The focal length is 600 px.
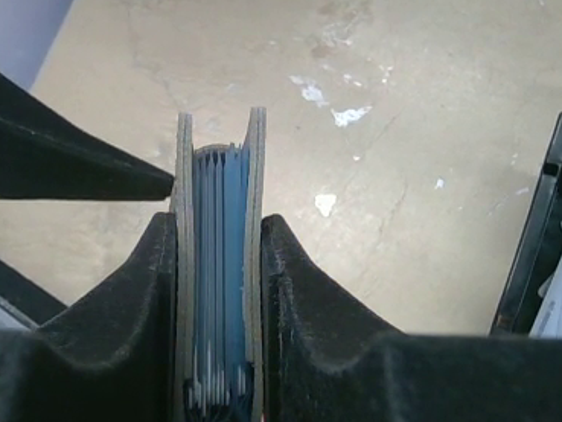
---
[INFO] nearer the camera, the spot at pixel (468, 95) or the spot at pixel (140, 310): the spot at pixel (140, 310)
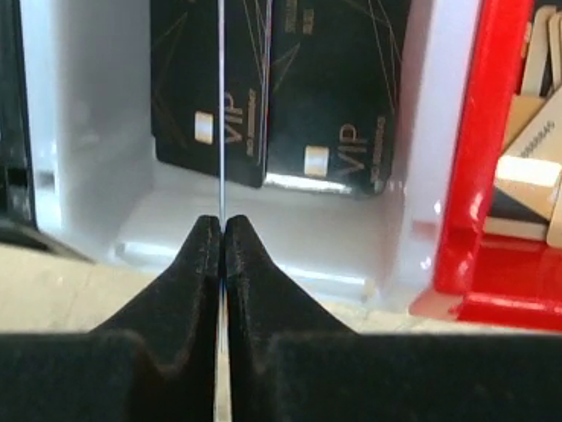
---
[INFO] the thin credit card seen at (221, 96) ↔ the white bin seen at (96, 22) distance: 5 cm
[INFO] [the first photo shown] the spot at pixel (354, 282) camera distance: 45 cm
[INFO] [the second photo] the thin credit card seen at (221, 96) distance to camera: 21 cm
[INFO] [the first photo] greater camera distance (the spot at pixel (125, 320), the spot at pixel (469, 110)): the spot at pixel (469, 110)
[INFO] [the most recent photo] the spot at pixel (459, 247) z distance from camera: 16 cm
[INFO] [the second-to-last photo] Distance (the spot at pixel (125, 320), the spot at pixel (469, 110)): 40 cm
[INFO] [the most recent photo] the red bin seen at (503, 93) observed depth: 15 cm
